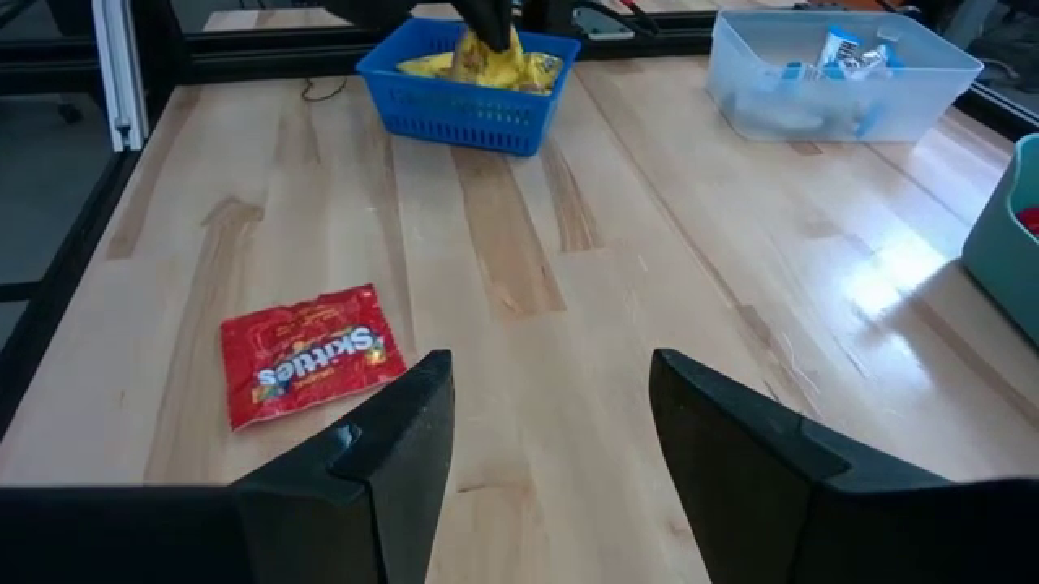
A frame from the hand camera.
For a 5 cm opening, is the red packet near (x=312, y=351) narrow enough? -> no
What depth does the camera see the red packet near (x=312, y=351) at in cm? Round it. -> 27 cm
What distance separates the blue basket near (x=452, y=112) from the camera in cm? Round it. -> 40 cm
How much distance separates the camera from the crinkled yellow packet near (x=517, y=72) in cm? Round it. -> 41 cm
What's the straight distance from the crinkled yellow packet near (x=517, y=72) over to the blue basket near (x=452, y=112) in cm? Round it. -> 6 cm
